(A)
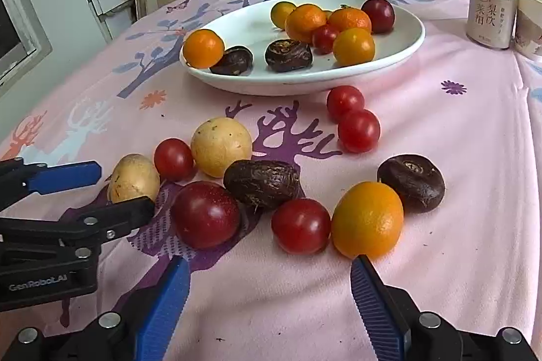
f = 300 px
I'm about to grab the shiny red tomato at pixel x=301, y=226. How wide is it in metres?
0.030
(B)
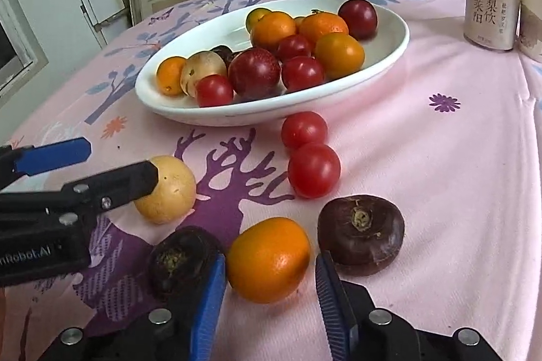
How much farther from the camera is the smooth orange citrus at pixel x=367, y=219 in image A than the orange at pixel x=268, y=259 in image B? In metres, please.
0.022
